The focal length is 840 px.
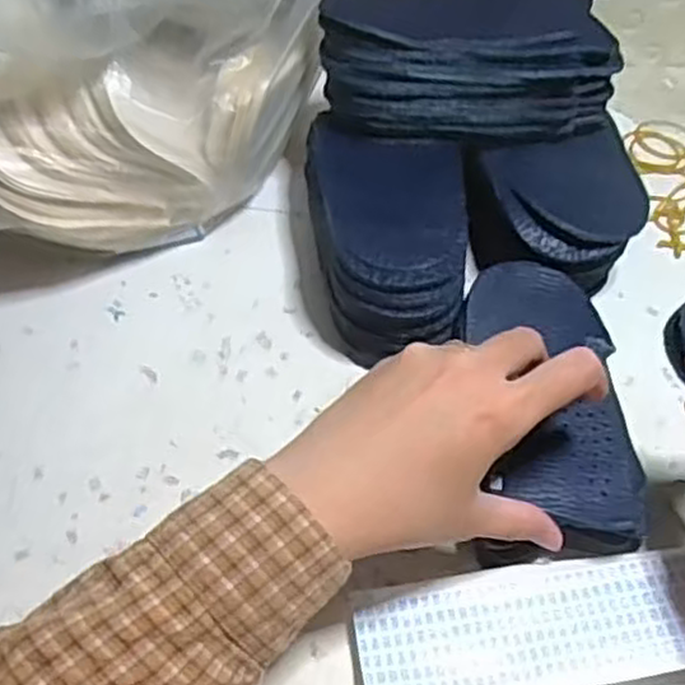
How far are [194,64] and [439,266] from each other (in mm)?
156

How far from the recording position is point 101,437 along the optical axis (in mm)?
412

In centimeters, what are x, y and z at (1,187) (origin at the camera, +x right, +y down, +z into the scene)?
(-15.7, -7.1, 39.3)

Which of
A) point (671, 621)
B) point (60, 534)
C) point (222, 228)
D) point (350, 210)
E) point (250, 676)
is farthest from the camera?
point (222, 228)

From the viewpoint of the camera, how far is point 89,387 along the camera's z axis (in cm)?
43.0

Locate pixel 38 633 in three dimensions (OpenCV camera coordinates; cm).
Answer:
(-9.8, 9.4, 26.9)

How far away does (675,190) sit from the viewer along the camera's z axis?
528mm

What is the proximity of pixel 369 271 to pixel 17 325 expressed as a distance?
0.197m

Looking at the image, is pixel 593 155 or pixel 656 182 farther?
pixel 656 182

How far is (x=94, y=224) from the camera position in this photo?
43.1cm

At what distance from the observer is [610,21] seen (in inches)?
22.88

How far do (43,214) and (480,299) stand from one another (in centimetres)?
21.7

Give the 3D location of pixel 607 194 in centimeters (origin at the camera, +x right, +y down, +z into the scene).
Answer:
(14.0, -7.8, 44.4)

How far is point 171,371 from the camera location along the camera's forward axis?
1.434 ft

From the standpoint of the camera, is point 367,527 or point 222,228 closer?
point 367,527

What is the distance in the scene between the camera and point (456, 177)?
45.0 cm

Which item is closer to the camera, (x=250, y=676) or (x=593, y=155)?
(x=250, y=676)

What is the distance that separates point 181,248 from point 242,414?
0.387ft

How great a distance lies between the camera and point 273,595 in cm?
28.0

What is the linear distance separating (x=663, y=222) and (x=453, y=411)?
27.6 cm

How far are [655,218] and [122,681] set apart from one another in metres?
0.405

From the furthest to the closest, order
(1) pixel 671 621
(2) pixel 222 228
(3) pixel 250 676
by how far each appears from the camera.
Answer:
1. (2) pixel 222 228
2. (1) pixel 671 621
3. (3) pixel 250 676

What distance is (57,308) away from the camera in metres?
0.464
